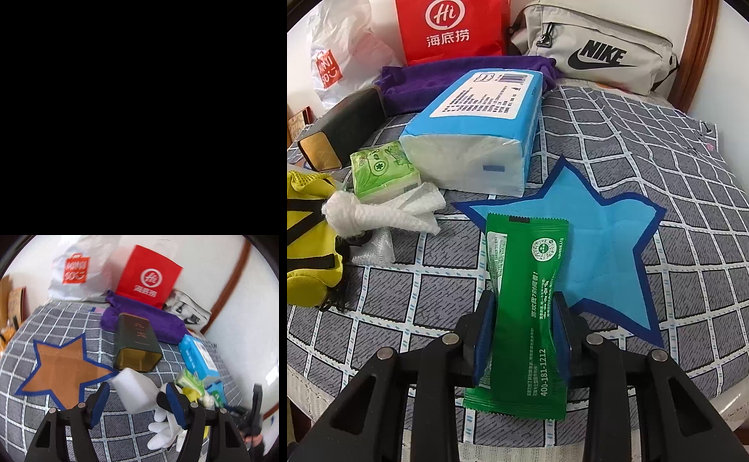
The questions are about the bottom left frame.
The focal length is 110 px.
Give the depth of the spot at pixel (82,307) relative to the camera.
11.5 in
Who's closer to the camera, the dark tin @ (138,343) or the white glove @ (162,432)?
the white glove
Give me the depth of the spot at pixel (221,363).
18.3 in
